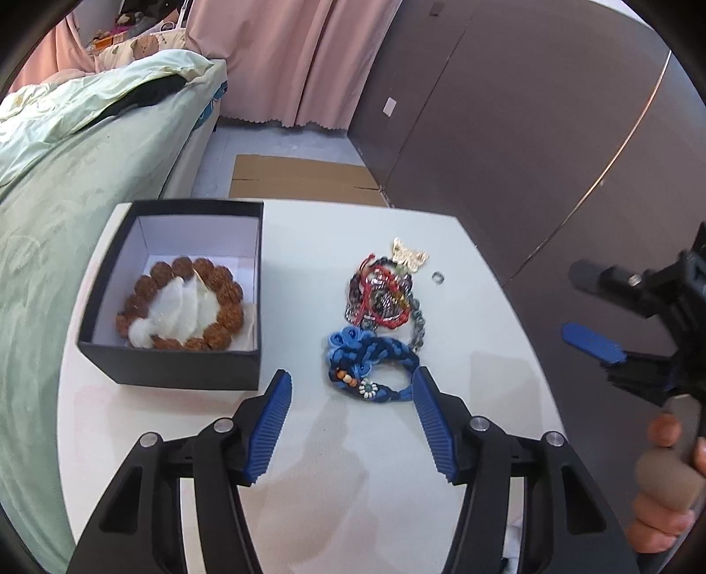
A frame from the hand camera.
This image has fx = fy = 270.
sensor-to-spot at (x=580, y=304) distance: 450 millimetres
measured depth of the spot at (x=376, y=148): 1224 millimetres
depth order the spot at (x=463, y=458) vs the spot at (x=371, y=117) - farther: the spot at (x=371, y=117)
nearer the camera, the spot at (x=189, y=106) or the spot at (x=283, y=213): the spot at (x=283, y=213)
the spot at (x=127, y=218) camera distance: 133 millimetres
